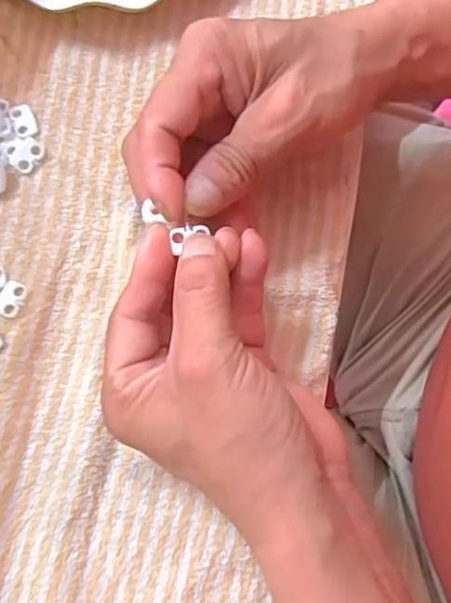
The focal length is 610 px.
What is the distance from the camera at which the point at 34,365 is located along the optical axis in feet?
0.97

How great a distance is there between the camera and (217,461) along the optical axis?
8.66 inches

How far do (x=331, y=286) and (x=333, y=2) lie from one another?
172 mm

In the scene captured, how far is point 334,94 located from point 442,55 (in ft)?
0.21

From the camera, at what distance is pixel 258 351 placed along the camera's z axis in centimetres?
28.2

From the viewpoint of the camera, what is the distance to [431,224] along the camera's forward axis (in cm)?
41.0

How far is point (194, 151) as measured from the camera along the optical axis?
29.7 cm

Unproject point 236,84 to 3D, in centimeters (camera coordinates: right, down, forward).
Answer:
(0.4, -9.1, 25.7)

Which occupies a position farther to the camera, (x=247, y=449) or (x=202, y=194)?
(x=202, y=194)

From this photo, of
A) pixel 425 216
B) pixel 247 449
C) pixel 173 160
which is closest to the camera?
pixel 247 449

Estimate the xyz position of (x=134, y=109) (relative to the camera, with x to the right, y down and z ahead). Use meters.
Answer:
(-0.050, -0.105, 0.332)

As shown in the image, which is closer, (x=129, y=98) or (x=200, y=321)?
(x=200, y=321)

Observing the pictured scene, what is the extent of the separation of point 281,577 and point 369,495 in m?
0.17

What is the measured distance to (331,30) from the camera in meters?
0.26

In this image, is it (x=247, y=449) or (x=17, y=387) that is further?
(x=17, y=387)

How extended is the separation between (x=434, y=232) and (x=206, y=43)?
22.3 centimetres

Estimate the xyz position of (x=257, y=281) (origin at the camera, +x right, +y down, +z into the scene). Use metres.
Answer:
(0.014, -0.009, 0.272)

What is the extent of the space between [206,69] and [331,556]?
0.20 m

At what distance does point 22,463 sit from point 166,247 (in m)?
0.13

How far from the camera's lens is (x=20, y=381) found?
0.963ft

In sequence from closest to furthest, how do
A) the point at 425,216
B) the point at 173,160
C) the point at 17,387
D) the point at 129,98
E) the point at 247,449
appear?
the point at 247,449 < the point at 173,160 < the point at 17,387 < the point at 129,98 < the point at 425,216

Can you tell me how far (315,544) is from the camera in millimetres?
218

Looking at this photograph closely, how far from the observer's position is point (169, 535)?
0.28 m
